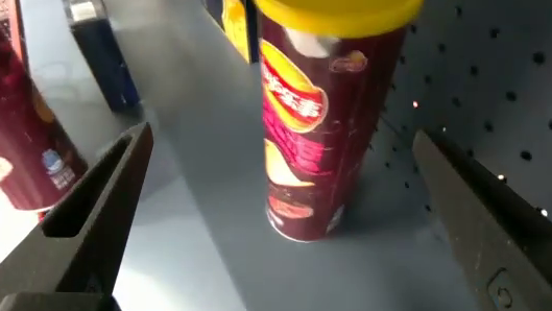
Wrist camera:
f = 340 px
Find the distance between pixel 400,23 and the camera. (in cm) about 13.2 centimeters
what is distance between pixel 124,124 and pixel 54,157
(in cm) about 14.0 centimeters
I'd like the distance from the camera to pixel 54,157. (in cm) about 23.9 centimeters
Tell me how far it is between pixel 391,25 and pixel 39,282. (in cm) about 13.4 centimeters
